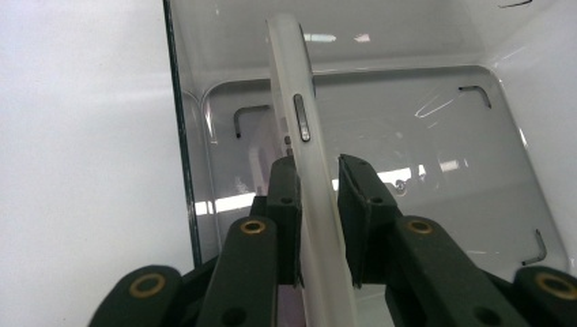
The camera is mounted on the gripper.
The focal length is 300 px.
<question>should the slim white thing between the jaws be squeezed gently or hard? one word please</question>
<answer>gently</answer>
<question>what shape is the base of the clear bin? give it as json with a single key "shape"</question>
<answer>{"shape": "rounded rectangle"}</answer>
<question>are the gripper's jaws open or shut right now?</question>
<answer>they're partly open, on either side of the white device.</answer>
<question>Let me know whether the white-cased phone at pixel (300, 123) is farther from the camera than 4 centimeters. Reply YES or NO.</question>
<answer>YES</answer>
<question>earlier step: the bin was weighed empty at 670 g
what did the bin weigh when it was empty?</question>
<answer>670 g</answer>
